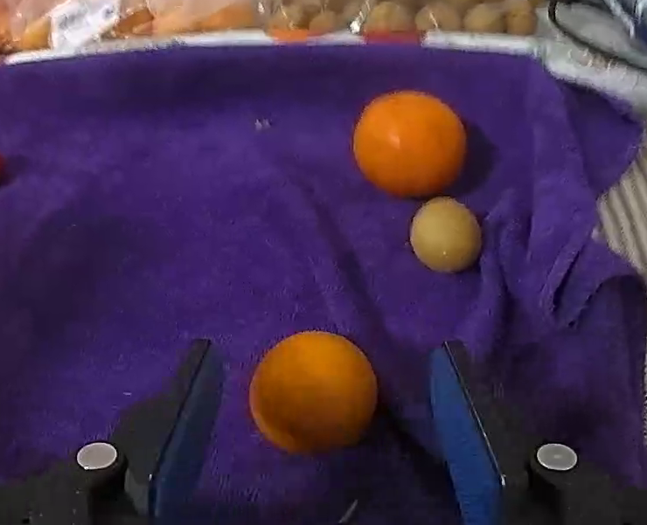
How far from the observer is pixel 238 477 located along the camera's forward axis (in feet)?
0.472

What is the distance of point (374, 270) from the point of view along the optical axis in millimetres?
185

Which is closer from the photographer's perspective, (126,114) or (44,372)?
(44,372)

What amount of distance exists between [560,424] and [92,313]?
0.518 ft

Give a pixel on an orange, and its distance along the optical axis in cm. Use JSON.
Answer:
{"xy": [314, 391], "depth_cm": 13.1}

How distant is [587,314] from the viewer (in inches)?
5.29

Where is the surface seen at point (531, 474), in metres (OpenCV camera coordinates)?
(0.032, 0.033, 0.074)

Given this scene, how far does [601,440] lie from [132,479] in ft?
0.340

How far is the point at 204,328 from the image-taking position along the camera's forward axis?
177 mm

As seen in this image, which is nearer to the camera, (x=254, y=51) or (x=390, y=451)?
(x=390, y=451)

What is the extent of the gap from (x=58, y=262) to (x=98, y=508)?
0.157 m

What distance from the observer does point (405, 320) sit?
172mm

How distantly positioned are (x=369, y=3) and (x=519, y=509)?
269mm

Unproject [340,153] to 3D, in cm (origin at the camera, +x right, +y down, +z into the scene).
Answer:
(0.7, -4.5, 22.1)

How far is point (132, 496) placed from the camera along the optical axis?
0.231 ft

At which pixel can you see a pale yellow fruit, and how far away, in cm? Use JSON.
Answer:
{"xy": [445, 234], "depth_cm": 16.9}

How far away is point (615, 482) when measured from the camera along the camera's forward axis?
0.228ft

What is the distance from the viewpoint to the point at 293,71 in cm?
22.8

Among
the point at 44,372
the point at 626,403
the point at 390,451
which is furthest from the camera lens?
the point at 44,372
